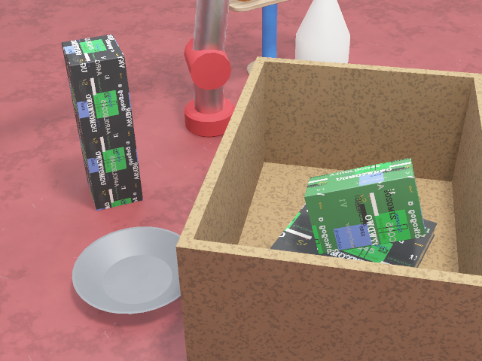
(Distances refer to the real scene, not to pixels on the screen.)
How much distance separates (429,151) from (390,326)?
15.52 inches

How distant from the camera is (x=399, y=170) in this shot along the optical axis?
76.1 cm

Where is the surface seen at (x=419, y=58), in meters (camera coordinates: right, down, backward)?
(0.344, -0.237, -1.293)

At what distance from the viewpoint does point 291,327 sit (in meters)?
0.640

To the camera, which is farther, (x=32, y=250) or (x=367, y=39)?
(x=367, y=39)

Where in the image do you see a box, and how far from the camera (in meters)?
[104, 119], 0.850 meters

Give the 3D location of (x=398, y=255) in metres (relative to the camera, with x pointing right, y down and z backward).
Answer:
(0.190, 0.091, -0.809)

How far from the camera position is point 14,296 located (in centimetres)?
79.6

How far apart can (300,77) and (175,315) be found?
366mm

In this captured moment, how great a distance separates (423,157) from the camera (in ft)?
3.112

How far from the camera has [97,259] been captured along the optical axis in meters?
0.826

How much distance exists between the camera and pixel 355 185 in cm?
75.4

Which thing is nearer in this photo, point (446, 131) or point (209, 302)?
point (209, 302)

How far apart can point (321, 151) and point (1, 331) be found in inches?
19.52

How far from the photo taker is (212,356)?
690 mm

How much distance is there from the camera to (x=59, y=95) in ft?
3.926

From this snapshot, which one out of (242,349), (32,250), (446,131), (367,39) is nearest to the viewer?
(242,349)

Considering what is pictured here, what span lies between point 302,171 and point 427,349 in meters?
0.414
